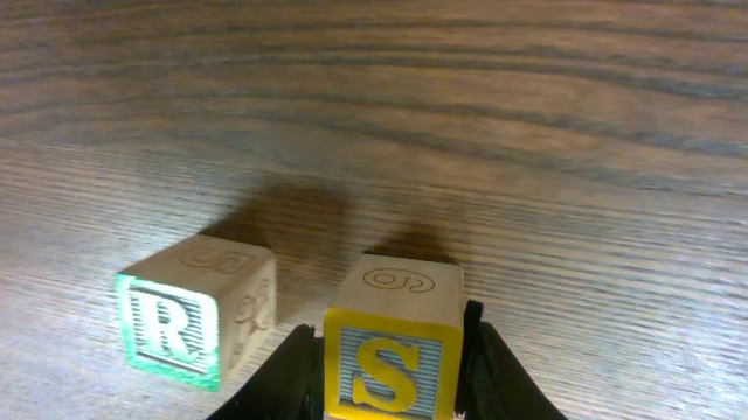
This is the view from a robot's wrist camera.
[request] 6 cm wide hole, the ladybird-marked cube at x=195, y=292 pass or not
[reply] Yes
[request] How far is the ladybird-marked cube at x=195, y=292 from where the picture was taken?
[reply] 93 mm
